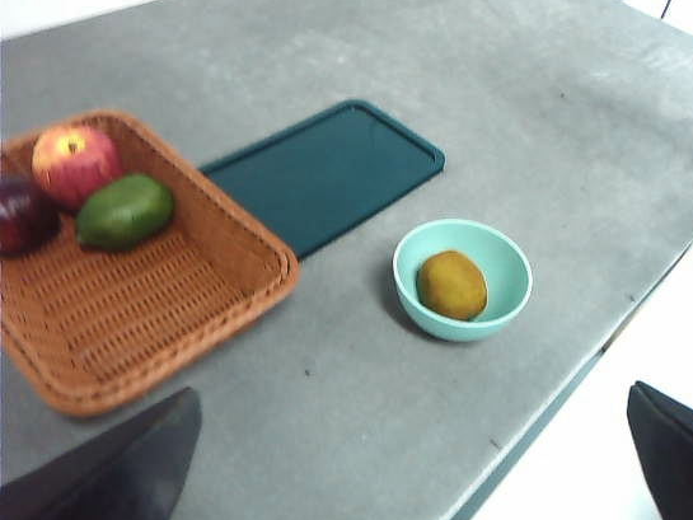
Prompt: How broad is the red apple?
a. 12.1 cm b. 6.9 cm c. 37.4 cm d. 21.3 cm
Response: b

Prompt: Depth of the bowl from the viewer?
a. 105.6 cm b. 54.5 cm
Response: b

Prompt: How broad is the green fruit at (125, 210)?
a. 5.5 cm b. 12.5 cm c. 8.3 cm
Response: a

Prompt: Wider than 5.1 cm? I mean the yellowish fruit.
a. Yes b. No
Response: a

